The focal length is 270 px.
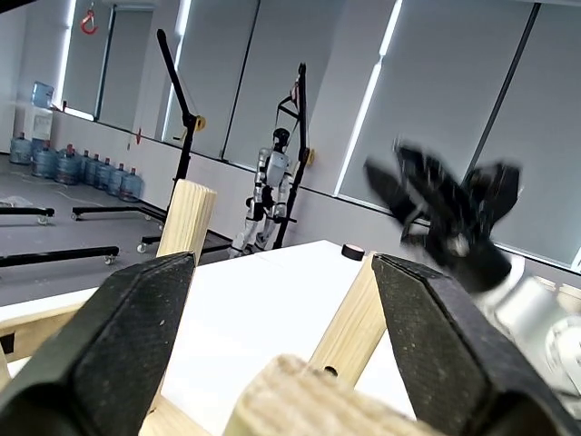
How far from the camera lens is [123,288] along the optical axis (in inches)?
2.53

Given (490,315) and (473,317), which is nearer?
(473,317)

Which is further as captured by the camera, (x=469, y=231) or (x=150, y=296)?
(x=469, y=231)

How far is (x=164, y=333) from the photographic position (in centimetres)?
7.7

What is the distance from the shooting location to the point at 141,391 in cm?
6.5

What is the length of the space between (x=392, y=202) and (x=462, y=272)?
3.15 inches

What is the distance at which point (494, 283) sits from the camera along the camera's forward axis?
0.747 feet

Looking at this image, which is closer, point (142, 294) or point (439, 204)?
point (142, 294)

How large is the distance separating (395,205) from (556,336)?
0.161 m

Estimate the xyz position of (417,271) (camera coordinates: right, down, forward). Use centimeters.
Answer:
(3.4, 0.9, 7.5)

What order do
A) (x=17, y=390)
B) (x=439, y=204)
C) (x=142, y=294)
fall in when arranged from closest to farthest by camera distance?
(x=17, y=390) < (x=142, y=294) < (x=439, y=204)

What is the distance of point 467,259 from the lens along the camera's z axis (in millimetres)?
215

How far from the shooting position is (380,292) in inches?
3.75

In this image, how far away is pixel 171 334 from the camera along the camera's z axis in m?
0.082

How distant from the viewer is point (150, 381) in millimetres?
70

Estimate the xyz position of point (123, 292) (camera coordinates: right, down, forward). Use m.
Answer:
(-0.038, 0.012, 0.062)

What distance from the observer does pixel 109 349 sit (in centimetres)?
5.4

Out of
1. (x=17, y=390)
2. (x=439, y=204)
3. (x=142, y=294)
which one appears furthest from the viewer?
(x=439, y=204)

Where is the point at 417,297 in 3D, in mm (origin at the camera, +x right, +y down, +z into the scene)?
(32, 15, 69)

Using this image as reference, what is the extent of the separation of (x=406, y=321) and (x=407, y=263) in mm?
19

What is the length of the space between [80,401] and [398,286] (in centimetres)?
7.6

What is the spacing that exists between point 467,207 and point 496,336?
0.580 feet

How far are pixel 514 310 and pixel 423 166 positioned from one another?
0.466ft
